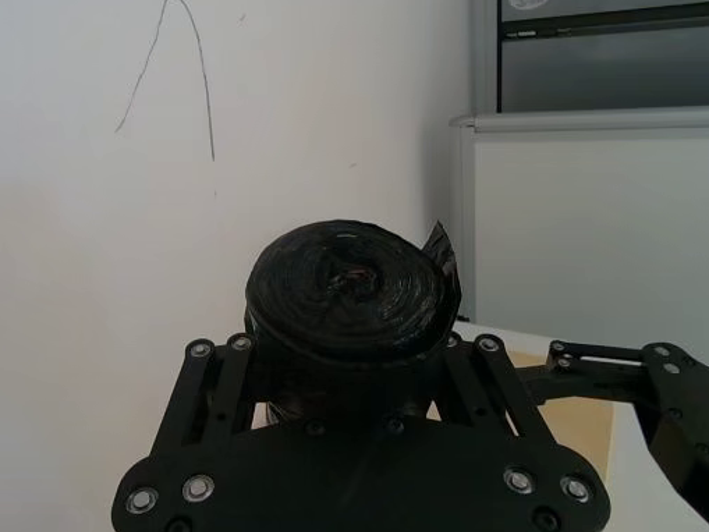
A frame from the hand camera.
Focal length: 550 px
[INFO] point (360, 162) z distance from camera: 22.8 inches
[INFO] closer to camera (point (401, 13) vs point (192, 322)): point (192, 322)
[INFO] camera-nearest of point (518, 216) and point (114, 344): point (114, 344)
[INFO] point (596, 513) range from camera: 3.8 inches
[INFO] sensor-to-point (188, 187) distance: 13.7 inches
